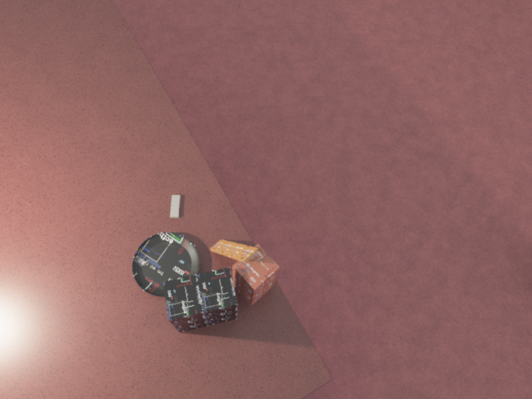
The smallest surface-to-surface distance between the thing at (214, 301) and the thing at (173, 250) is 0.7 centimeters.
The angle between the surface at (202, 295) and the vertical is 90°.
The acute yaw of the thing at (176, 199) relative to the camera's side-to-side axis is 89°.
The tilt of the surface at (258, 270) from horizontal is 0°.
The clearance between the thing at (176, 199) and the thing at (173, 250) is 4.7 centimeters.
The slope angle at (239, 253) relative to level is 60°.
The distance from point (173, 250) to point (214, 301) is 28.3 centimeters.
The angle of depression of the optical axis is 66°.
